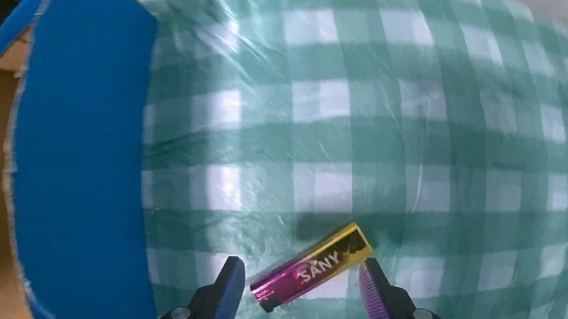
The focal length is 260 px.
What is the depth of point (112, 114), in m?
0.13
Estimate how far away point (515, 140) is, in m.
0.14
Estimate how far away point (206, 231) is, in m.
0.17
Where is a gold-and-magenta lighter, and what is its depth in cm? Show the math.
Pixel: (344, 248)
Opposite edges: (301, 253), (320, 284)
Apparent span = √((320 − 301)² + (284 − 253)²) = 36 px
Real span ≈ 2.2 cm
Distance from the camera = focal length × real span / apparent span = 260 × 2.2 / 36 = 15.9 cm
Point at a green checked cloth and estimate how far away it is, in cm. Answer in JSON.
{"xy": [415, 107], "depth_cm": 15.2}
